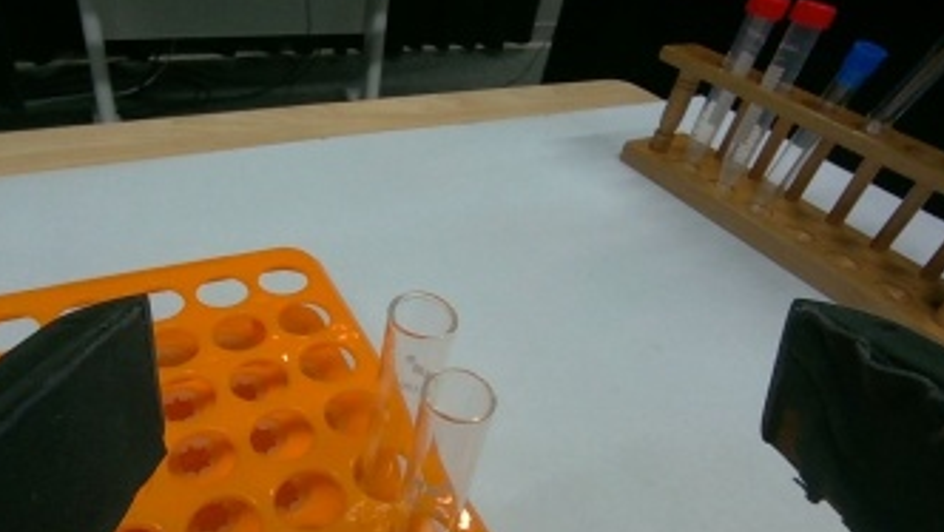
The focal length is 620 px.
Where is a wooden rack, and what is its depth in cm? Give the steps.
Location: (848, 263)
Opposite edges: (797, 275), (863, 121)
Span in the image = sqrt((863 - 797)^2 + (275 - 121)^2) = 168 px
Real span ≈ 9.1 cm
Depth = focal length * real span / span in the image = 620 * 9.1 / 168 = 33.6 cm
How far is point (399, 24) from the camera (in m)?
2.282
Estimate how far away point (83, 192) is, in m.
0.341
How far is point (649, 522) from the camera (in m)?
0.227
